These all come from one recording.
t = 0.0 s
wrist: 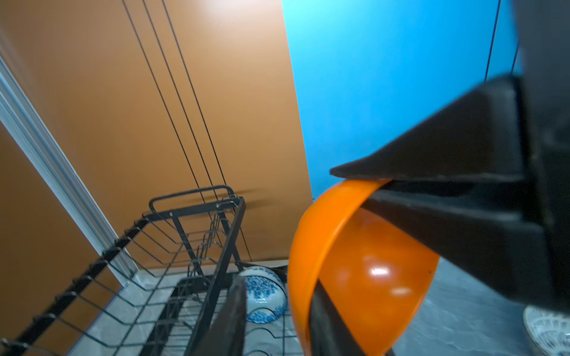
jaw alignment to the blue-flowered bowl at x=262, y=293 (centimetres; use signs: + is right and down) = (-2.7, 28.7)
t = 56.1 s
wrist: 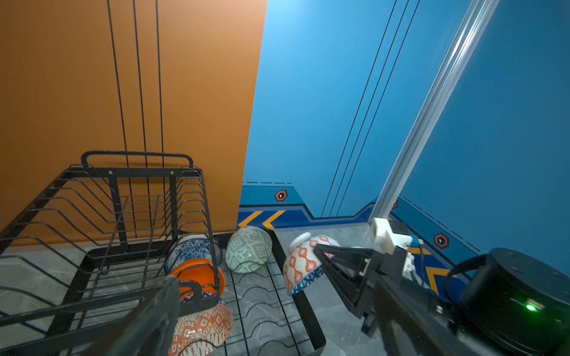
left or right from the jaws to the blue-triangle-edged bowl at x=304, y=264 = right
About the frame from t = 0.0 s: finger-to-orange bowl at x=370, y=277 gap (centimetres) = 8.3
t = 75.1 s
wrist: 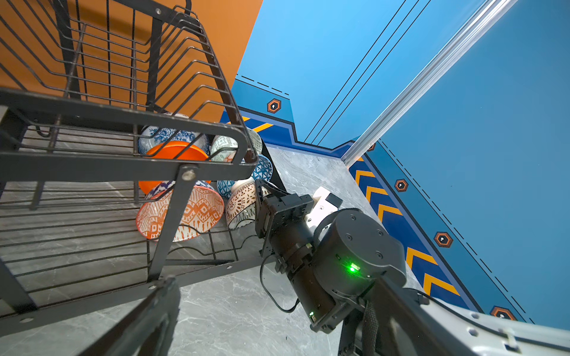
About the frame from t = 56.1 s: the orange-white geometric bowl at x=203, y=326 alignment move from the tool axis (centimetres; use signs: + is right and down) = (-13.4, 31.6)
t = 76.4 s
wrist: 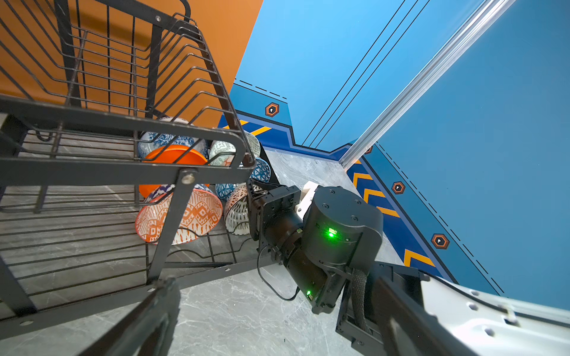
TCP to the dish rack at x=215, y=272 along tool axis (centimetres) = 13.3
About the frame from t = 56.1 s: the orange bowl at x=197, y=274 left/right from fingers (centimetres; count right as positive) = -15.0
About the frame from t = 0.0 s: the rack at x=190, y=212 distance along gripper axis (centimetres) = 24.7
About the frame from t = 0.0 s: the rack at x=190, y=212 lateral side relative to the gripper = left
